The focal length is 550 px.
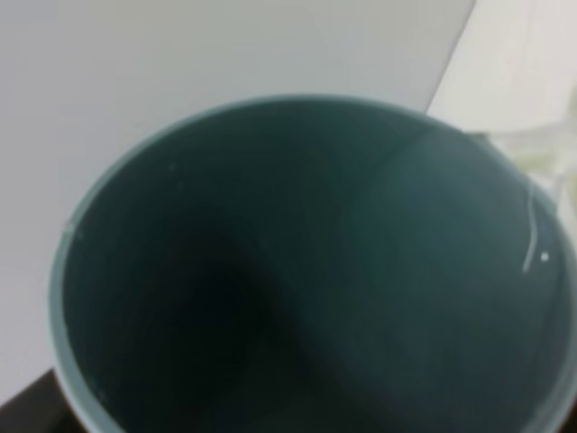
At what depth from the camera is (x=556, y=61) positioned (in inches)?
10.15

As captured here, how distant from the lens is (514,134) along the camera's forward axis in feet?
0.910

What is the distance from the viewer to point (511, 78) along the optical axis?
0.923 feet

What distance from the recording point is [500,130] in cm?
28.6

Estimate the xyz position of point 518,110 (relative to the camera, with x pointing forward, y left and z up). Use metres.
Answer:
(0.276, -0.113, 0.055)

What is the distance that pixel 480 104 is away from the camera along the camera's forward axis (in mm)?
299

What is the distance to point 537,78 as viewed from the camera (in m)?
0.267

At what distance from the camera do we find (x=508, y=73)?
283 mm

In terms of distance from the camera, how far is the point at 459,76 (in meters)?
0.313

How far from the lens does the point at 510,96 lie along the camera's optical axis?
0.924 ft
